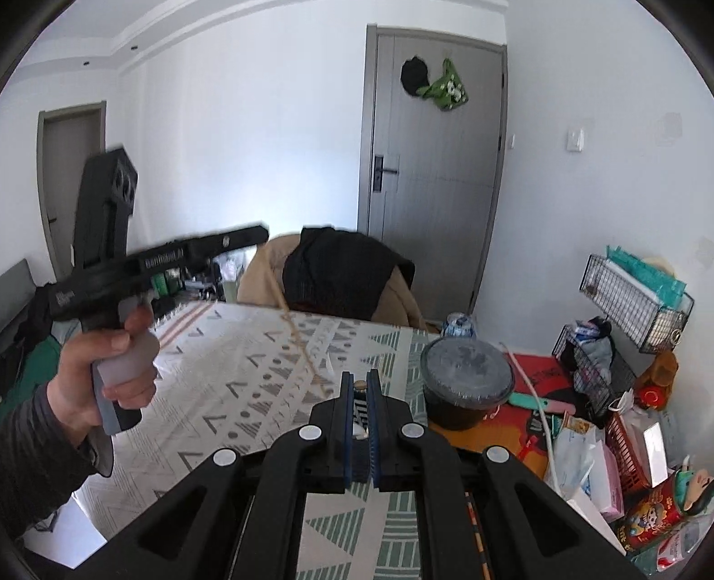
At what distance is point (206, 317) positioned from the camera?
0.668 meters

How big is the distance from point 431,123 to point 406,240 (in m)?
0.795

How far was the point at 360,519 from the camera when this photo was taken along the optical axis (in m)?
0.272

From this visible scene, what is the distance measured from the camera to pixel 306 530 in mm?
251

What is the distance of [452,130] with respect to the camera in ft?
4.669

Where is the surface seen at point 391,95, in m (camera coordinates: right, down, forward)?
(0.207, -1.183, 1.380)

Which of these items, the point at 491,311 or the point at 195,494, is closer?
the point at 195,494

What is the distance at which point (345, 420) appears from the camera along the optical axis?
0.281ft

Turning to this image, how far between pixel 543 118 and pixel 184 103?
7.786ft

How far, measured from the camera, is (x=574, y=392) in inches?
18.32

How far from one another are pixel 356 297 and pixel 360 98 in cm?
139.2

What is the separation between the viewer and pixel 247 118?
1.561 metres

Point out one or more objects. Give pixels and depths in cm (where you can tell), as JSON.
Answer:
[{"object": "blurred chopstick", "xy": [300, 342], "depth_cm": 59.9}, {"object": "lidded black bowl", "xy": [467, 381], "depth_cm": 38.3}, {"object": "slim utensil", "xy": [361, 386]}, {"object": "patterned cloth", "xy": [248, 368], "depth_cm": 51.2}, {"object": "blue can", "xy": [461, 325], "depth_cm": 50.6}]

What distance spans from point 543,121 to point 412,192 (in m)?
0.939

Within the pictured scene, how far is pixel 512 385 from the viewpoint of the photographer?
372mm

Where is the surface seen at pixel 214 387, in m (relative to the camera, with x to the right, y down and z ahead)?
(-0.273, 0.182, 0.459)

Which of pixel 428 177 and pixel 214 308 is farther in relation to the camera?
pixel 428 177

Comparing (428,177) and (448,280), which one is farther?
(448,280)
